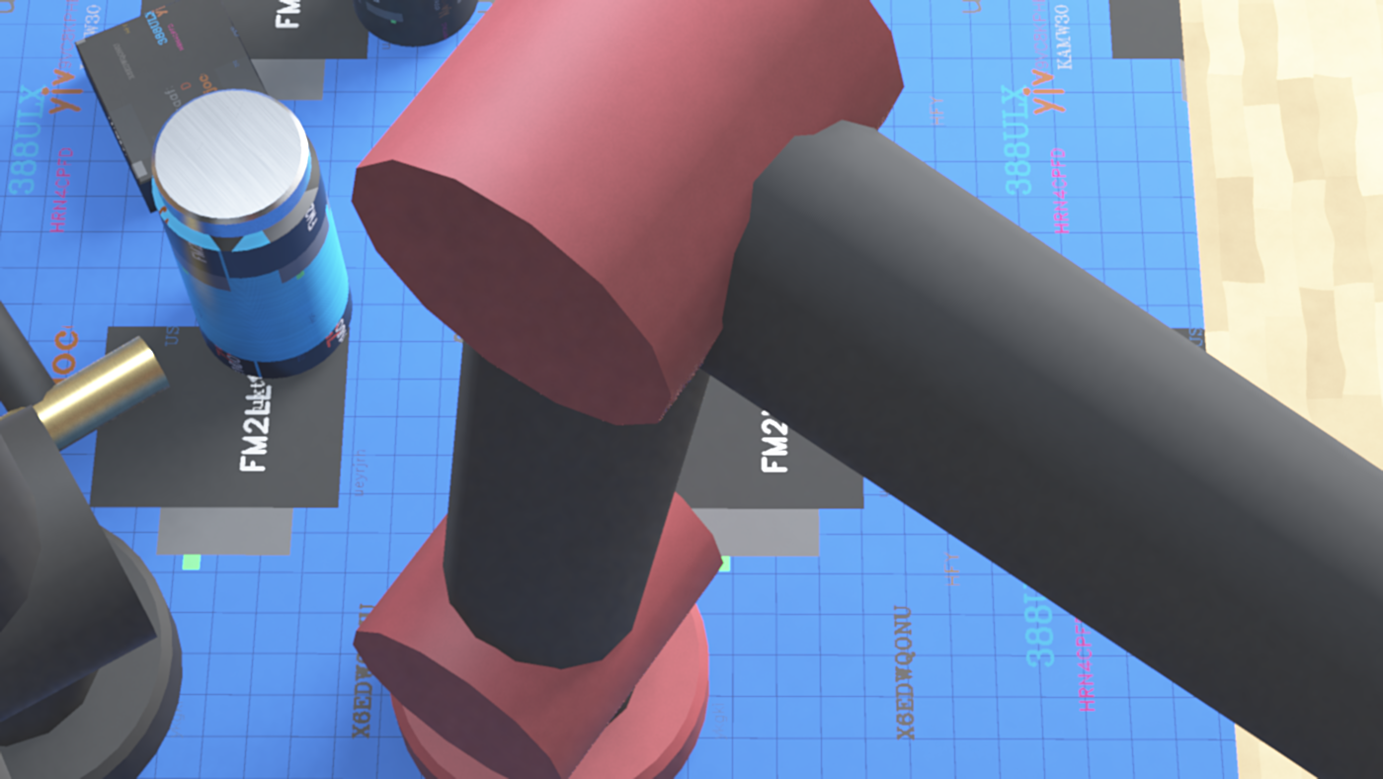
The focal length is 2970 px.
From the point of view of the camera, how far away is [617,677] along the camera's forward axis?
117.6 centimetres

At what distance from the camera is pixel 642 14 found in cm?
76.6

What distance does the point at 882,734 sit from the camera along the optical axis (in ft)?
4.220

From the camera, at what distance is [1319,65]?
94.04 inches

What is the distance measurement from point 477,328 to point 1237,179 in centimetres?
160.6

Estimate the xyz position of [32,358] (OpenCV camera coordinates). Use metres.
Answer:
(-0.299, -0.014, 1.346)

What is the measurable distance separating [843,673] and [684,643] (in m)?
0.077

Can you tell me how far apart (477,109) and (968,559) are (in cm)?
60.7

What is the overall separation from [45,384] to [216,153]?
0.164m

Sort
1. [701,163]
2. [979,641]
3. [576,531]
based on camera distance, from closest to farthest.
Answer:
1. [701,163]
2. [576,531]
3. [979,641]

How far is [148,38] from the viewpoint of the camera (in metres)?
1.410

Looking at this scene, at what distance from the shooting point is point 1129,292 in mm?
1378

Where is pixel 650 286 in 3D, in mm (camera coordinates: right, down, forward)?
(-10, -26, 753)

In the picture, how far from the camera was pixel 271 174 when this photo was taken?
4.067 feet

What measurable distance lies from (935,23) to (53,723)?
537 millimetres

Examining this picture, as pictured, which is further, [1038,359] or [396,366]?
[396,366]

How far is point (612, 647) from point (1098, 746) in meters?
0.245

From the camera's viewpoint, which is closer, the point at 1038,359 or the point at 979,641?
the point at 1038,359

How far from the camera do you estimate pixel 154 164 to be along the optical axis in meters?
1.243

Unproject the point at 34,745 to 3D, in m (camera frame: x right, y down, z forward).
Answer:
(-0.277, 0.150, 1.252)

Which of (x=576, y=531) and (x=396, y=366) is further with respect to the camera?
(x=396, y=366)

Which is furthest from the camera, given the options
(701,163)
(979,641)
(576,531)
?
(979,641)

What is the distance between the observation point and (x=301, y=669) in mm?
1302
